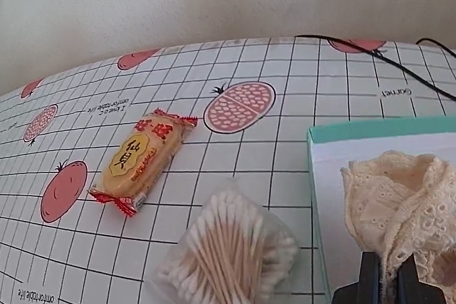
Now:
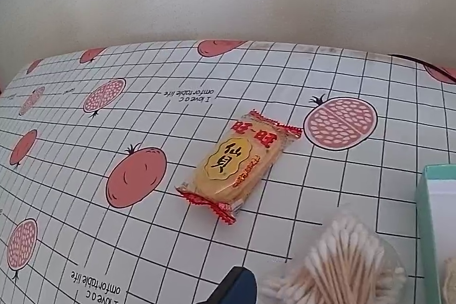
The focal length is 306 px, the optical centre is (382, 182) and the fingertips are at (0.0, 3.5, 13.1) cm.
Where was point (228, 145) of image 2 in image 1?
[129, 143]
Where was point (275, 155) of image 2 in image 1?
[173, 146]
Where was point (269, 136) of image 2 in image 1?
[165, 128]
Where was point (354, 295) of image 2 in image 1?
[234, 269]
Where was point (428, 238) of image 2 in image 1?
[315, 204]
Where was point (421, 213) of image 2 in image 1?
[311, 181]
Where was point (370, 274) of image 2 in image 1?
[250, 246]
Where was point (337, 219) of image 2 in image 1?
[216, 194]
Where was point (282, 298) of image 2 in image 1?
[171, 281]
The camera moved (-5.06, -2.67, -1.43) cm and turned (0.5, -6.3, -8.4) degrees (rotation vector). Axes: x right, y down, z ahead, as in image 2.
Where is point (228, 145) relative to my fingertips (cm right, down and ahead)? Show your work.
In image 1: (129, 143)
Lens distortion: too large to triangulate
Depth by eye ≈ 20.4 cm
Right of the camera ≈ -11.4 cm
Down from the camera ≈ -2.7 cm
From the fingertips = (right, down, depth) − fingertips = (-11.4, -2.7, 20.4) − (0.0, 3.5, 13.1) = (-11.4, -6.2, 7.3) cm
If I closed now, would that point be between the fingertips? no
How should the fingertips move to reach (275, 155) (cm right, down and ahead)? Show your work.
In image 1: (173, 146)
Lens distortion: too large to triangulate
Depth by eye ≈ 22.3 cm
Right of the camera ≈ -8.2 cm
Down from the camera ≈ -2.1 cm
From the fingertips = (right, down, depth) − fingertips = (-8.2, -2.1, 22.3) − (0.0, 3.5, 13.1) = (-8.2, -5.6, 9.2) cm
If I closed now, would that point be between the fingertips? no
